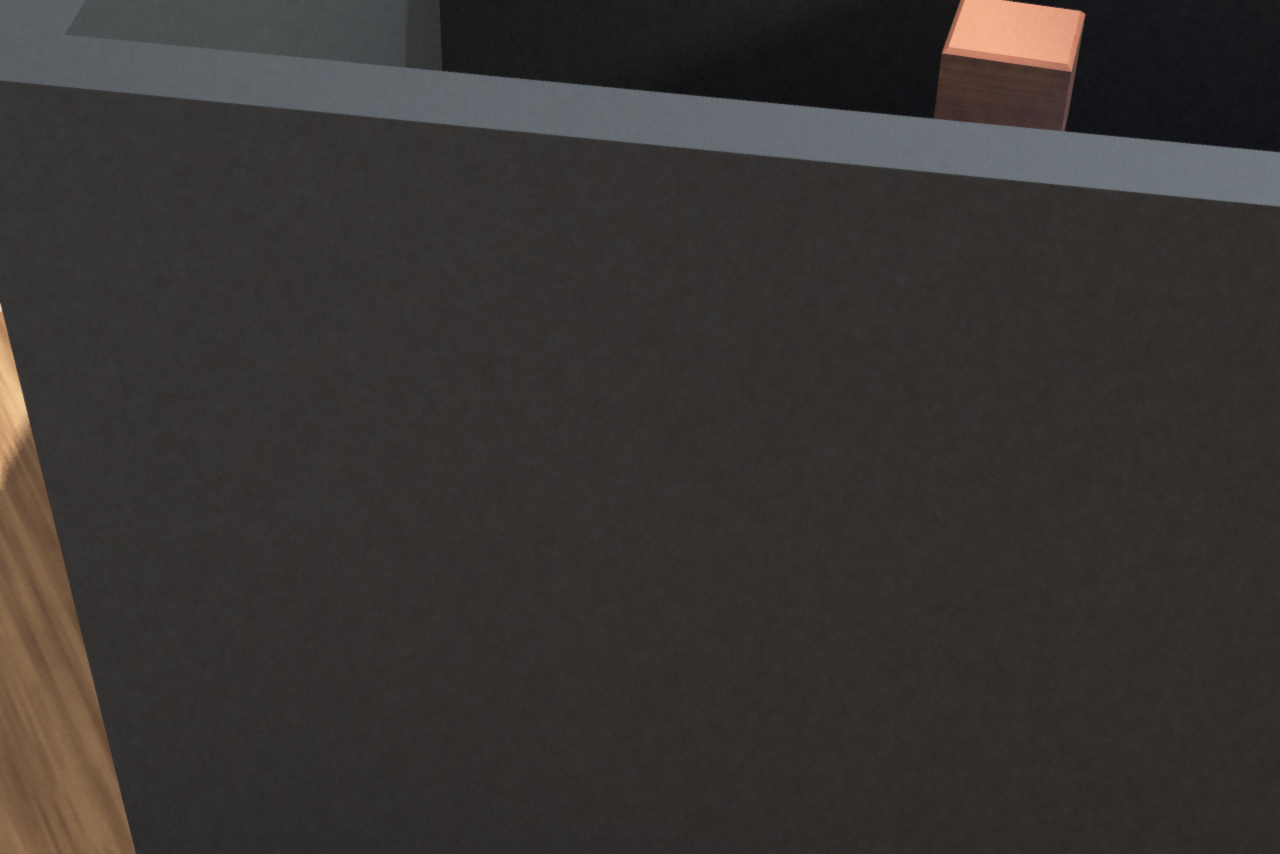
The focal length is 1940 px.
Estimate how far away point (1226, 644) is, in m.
0.340
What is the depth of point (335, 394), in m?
0.324
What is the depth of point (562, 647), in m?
0.361
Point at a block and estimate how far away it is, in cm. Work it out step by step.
Position in the image: (1009, 64)
Endpoints: (942, 56), (1074, 73)
Size in the image = sqrt((1074 - 942)**2 + (73 - 56)**2) = 133 px
Real size ~ 3.5 cm
Distance = focal length * real size / size in the image = 1940 * 3.5 / 133 = 51.1 cm
